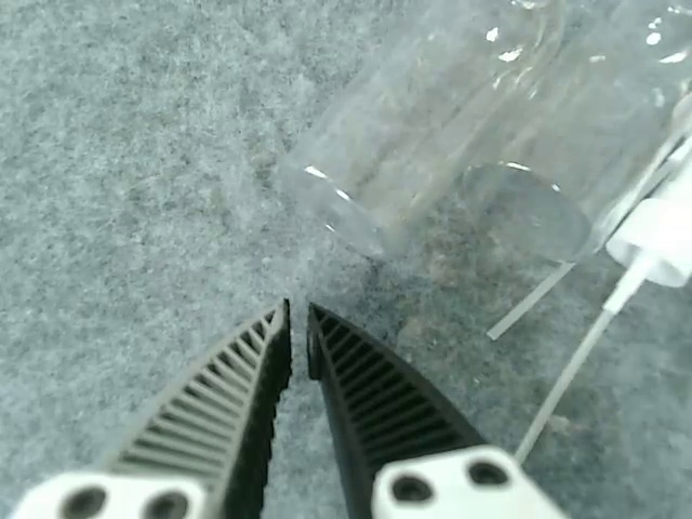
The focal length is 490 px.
Point [279, 330] is at a depth of 12 cm.
From the camera's viewpoint, the closer of point [80, 501] and point [412, 157] is point [80, 501].
Checking point [375, 137] against point [514, 491], the one with less depth is point [514, 491].
The scene depth at point [271, 162] is 16 cm.
Point [274, 366] sits 11 cm from the camera.
The distance separating point [514, 491] and point [274, 366] is roughly 6 cm.
Measured in 3D, the distance from point [375, 137] to point [279, 330] is 7 cm.
